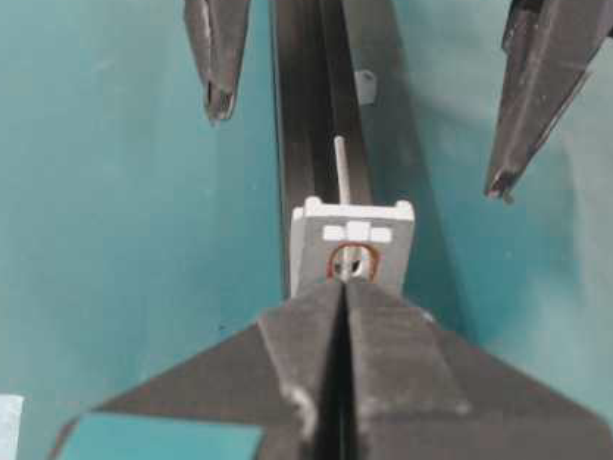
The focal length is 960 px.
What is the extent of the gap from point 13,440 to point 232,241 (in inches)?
3.05

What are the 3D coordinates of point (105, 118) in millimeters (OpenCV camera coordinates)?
(-60, -33, 289)

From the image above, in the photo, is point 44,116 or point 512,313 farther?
point 44,116

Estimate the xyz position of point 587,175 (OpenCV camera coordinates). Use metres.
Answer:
(0.085, -0.017, 0.288)

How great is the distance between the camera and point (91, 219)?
25.6cm

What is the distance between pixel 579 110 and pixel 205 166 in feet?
0.41

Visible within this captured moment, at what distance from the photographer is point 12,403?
0.21 metres

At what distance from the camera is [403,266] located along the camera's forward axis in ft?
0.61

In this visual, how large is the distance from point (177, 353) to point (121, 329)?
0.01 metres

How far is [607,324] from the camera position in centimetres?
24.2

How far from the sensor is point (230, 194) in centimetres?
26.8

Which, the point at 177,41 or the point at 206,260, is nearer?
the point at 206,260

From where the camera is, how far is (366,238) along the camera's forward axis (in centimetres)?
18.2

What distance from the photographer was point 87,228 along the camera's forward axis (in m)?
0.25

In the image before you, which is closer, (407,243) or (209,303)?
(407,243)

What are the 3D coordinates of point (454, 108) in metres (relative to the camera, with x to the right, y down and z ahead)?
(0.048, -0.039, 0.308)

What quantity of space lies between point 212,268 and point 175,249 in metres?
0.01

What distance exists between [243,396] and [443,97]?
233 mm

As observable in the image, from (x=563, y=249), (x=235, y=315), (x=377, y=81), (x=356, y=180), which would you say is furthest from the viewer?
(x=377, y=81)

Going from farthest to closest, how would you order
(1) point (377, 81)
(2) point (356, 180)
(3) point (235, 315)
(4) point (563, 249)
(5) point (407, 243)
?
(1) point (377, 81), (4) point (563, 249), (3) point (235, 315), (2) point (356, 180), (5) point (407, 243)

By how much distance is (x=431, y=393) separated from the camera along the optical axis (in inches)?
3.55

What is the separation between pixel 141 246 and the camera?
250 mm

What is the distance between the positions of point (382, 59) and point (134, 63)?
0.08m
